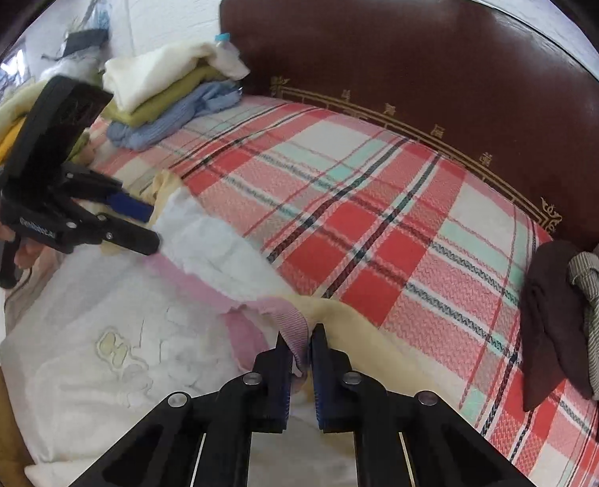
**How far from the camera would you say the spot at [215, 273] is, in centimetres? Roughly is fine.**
About 16 centimetres.

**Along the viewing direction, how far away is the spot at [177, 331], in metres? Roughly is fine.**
About 0.14 metres.

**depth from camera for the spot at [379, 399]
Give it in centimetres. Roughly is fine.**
About 6 centimetres.

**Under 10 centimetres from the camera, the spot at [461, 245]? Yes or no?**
No.

